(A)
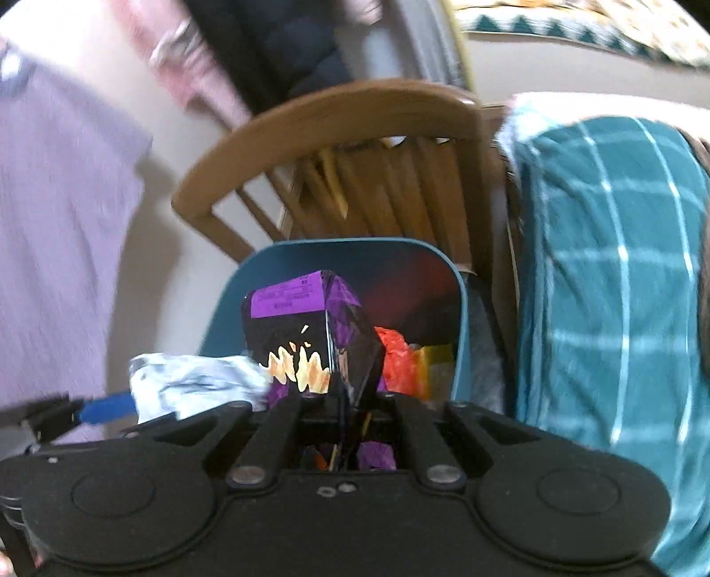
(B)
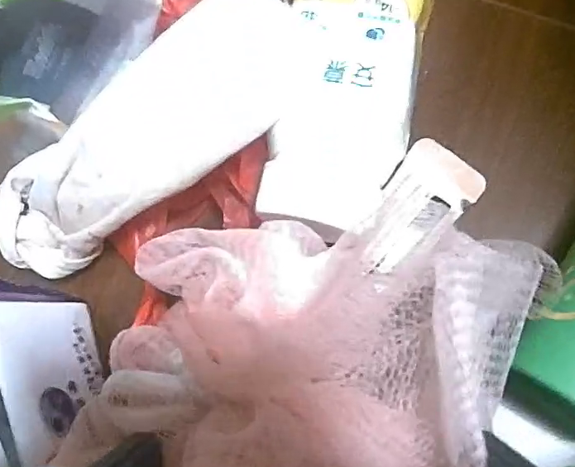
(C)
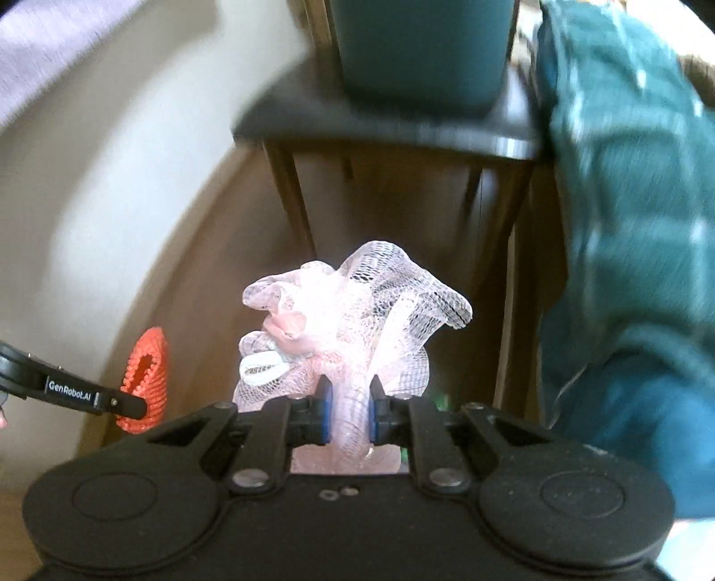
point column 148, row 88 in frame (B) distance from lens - 18.4 cm
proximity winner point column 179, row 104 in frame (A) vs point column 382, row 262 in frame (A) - point column 382, row 262 in frame (A)
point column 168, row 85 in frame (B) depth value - 18.3 cm
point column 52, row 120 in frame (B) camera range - 19.5 cm
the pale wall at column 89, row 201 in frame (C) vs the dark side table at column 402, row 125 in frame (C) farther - the pale wall
